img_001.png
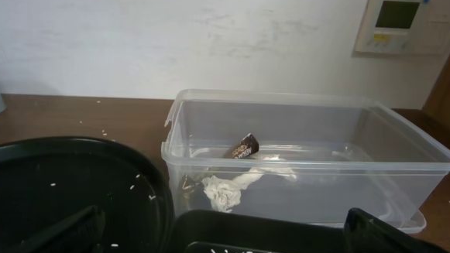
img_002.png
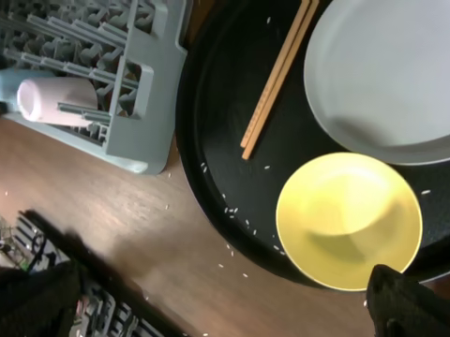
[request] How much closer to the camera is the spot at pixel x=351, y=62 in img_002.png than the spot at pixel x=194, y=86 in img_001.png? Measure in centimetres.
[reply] 30.4 centimeters
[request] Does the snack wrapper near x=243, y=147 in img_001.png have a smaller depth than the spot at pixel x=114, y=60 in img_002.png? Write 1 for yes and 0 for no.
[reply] 1
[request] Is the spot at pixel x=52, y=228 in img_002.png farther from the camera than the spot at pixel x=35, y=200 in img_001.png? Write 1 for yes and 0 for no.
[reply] 1
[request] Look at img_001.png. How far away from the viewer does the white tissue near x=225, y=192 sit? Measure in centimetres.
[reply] About 26.9 centimeters
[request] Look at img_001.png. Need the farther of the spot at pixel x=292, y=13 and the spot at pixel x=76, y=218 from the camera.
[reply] The spot at pixel x=292, y=13
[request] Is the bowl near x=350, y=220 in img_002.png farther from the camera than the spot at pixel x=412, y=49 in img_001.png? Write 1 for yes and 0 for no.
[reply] 0
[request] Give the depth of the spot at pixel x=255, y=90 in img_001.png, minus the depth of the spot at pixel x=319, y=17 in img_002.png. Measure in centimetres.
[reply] 29.9 centimeters
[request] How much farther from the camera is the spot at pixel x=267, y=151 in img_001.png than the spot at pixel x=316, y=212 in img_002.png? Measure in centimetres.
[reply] 13.1 centimeters
